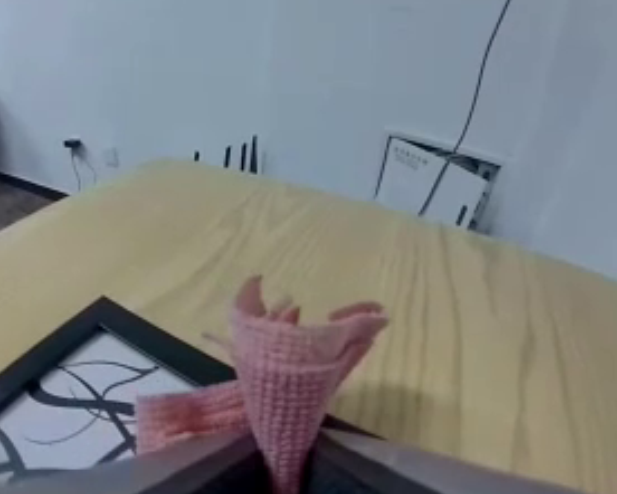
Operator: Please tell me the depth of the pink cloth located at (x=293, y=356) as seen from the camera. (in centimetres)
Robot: approx. 8.3 centimetres
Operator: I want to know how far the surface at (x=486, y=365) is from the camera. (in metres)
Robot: approx. 0.162 metres
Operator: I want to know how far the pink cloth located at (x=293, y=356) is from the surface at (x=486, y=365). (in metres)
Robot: approx. 0.131 metres
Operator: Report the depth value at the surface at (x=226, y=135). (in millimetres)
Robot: approx. 1105 millimetres
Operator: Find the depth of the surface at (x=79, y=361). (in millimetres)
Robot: approx. 122 millimetres
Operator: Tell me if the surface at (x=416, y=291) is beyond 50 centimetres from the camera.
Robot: no
